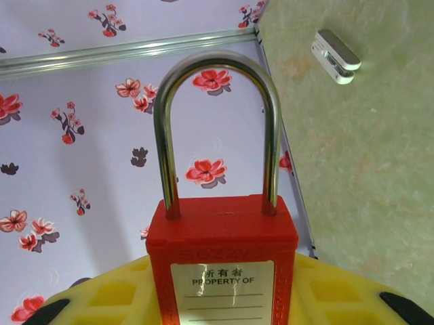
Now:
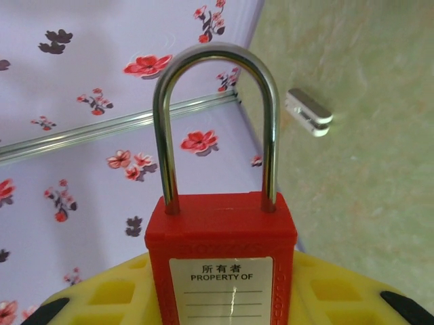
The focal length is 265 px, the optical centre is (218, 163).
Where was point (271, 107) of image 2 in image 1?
moved
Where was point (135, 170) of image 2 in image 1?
[144, 102]
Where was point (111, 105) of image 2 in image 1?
[124, 28]
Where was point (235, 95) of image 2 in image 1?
[256, 33]
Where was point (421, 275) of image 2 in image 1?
[412, 227]
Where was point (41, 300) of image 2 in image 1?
[50, 213]
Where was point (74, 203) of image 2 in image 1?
[82, 127]
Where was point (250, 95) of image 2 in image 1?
[273, 35]
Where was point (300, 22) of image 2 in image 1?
out of view
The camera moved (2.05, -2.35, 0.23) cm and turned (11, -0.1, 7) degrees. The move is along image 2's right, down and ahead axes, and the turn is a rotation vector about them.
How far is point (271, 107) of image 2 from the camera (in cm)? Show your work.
In image 1: it moved, so can't triangulate
Estimated depth ≈ 6.8 cm
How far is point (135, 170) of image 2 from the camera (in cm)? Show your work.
In image 1: (144, 102)
Lens distortion: small
Corrected for the turn = (144, 102) rotated by (-11, 0.1, -7) degrees = (142, 163)
Shift in x = 142 - 135 = 7 px, too small to triangulate
Estimated depth ≈ 77.0 cm
